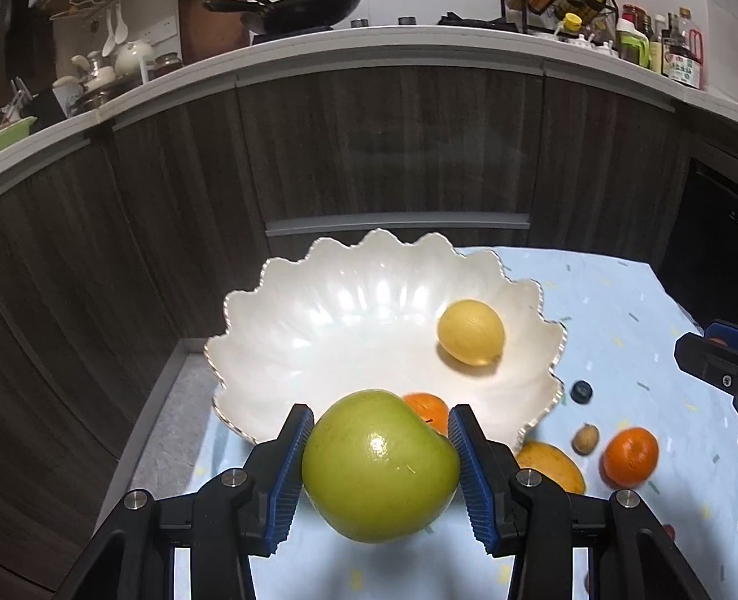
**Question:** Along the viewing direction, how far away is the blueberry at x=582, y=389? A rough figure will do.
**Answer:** 26 cm

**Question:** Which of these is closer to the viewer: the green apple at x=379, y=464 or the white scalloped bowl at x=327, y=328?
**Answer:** the green apple

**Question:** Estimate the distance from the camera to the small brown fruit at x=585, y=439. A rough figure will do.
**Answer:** 22 cm

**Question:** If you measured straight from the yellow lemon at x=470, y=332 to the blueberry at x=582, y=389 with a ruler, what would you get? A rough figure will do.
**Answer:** 12 cm

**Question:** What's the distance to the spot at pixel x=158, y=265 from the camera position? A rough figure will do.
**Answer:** 81 cm

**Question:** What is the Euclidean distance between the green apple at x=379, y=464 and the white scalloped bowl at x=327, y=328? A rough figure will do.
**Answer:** 27 cm

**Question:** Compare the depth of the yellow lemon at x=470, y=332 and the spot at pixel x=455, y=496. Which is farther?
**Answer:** the yellow lemon at x=470, y=332

